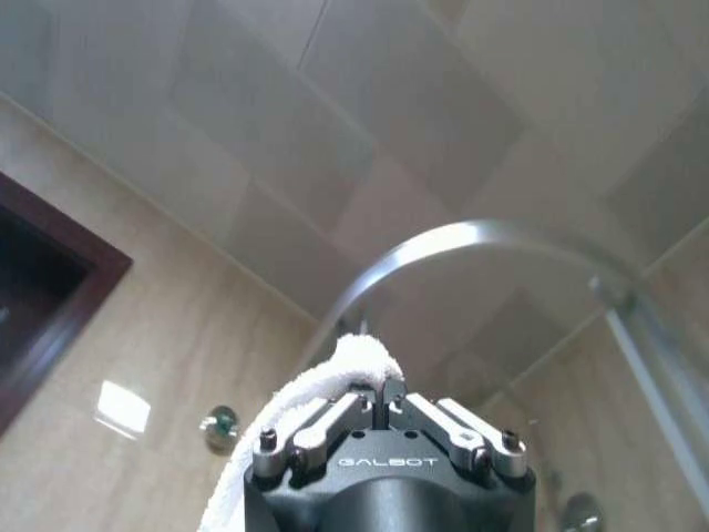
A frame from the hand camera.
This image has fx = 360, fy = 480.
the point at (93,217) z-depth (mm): 1046
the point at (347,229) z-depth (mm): 1143
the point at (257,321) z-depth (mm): 1189
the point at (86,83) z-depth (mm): 1026
